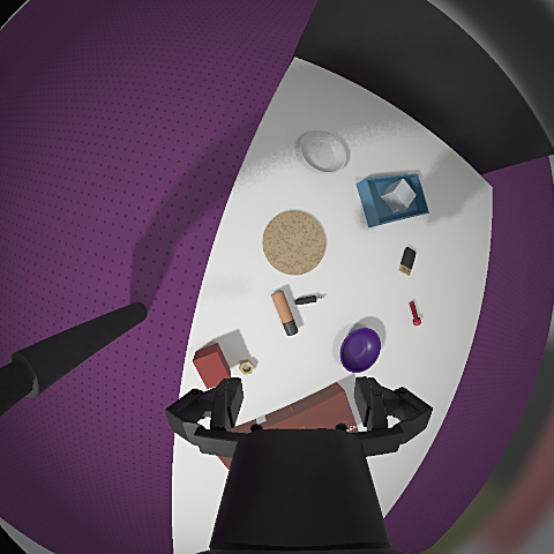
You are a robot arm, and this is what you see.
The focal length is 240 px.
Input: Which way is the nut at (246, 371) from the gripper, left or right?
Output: Left, I think.
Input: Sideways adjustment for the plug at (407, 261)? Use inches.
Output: It's 7.7 inches to the right.
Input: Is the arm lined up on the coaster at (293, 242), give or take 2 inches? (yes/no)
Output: no
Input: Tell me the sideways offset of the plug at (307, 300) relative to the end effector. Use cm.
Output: From here, 1.4 centimetres to the right.
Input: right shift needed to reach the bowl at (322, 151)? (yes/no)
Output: yes
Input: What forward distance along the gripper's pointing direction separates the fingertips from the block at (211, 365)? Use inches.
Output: Approximately 5.5 inches.
